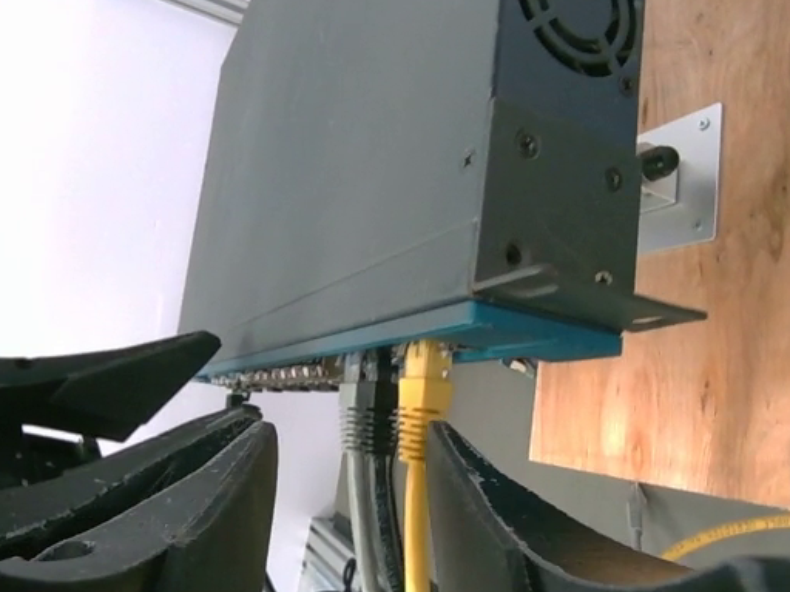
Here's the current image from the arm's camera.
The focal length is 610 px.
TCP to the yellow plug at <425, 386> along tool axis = 11 mm
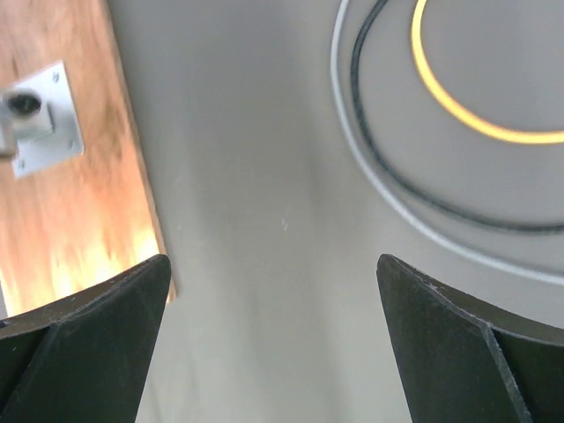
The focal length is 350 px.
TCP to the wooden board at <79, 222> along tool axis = 150 mm
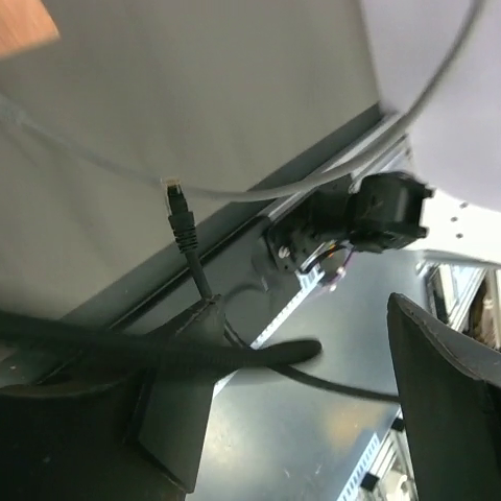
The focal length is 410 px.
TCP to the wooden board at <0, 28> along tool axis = 197 mm
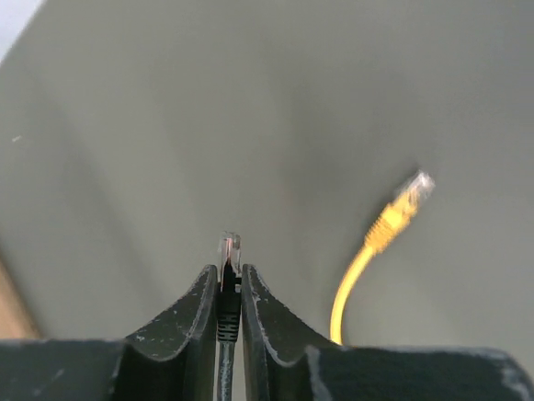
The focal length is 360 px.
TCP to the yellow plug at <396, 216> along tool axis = 37 mm
